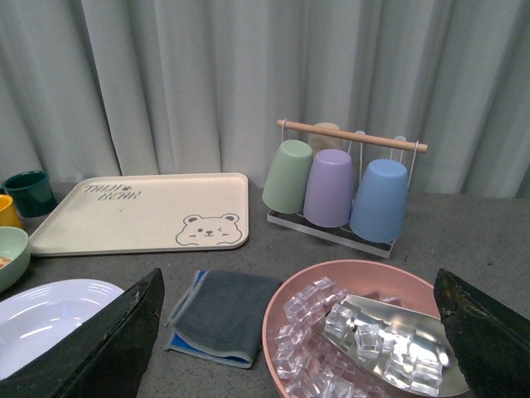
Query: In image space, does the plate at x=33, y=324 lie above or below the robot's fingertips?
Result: below
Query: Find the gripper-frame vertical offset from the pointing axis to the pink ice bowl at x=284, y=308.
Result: down 214 millimetres
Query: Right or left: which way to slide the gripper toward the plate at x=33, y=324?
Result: left
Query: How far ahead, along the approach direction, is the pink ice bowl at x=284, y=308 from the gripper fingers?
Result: 181 millimetres
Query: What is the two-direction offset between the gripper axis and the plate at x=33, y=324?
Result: left 299 millimetres, down 267 millimetres
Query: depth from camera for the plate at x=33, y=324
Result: 409 millimetres
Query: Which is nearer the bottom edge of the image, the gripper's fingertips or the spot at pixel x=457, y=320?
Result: the spot at pixel x=457, y=320
